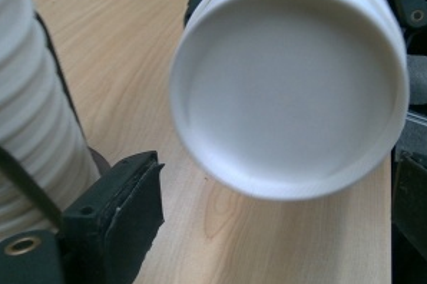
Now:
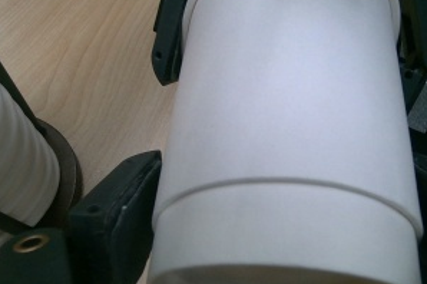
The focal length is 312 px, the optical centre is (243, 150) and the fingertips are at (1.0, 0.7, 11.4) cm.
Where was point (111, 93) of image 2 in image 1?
[146, 127]
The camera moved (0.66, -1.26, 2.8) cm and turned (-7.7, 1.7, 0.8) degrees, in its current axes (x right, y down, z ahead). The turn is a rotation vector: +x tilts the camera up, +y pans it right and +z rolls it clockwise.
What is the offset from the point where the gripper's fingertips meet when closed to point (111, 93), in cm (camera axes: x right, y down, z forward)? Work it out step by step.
In image 1: (146, 127)
Lens distortion: small, but the point shifts too little to triangulate reliably
Estimated depth ~ 22.7 cm
Right of the camera = (x - centre x) * depth / focal length = (111 - 243) * 22.7 / 312 = -9.6 cm
Down from the camera = (y - centre y) * depth / focal length = (93 - 150) * 22.7 / 312 = -4.1 cm
From the fingertips = (right, down, depth) - fingertips = (-9.6, -4.1, 22.7) - (1.0, 0.7, 11.4) = (-10.6, -4.8, 11.3) cm
Would closing now pinch that exact spot? no
